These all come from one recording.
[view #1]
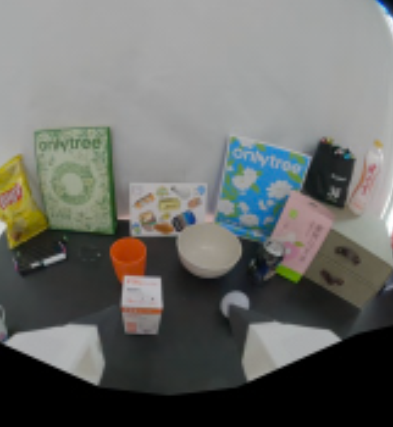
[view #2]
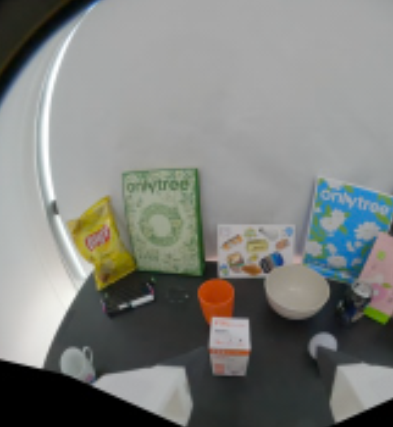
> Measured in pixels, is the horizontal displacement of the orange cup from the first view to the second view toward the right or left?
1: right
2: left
1: right
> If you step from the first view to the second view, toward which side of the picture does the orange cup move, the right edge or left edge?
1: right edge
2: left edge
1: right edge
